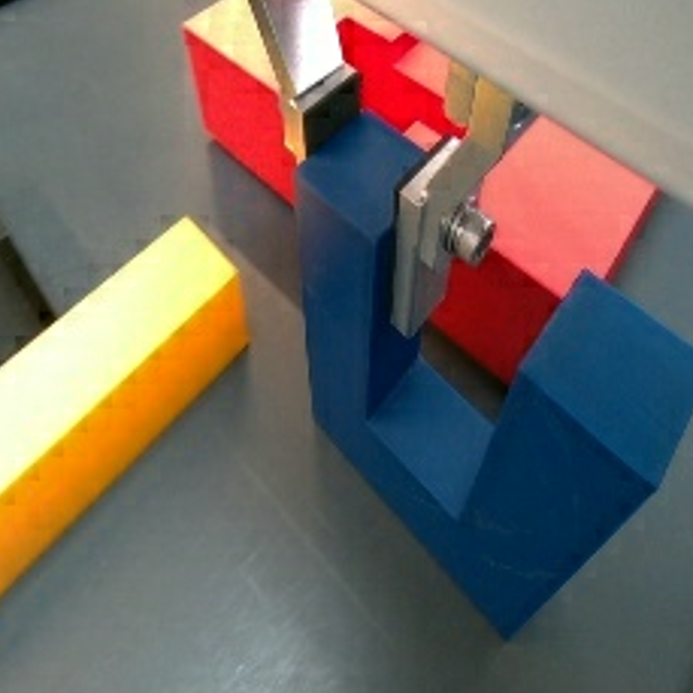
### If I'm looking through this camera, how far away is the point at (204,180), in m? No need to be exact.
0.28 m

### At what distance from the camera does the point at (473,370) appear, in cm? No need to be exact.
22 cm

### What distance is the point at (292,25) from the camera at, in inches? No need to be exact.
5 in

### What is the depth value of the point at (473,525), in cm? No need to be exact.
15 cm

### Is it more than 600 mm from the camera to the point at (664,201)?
nope

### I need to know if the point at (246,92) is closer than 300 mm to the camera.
yep

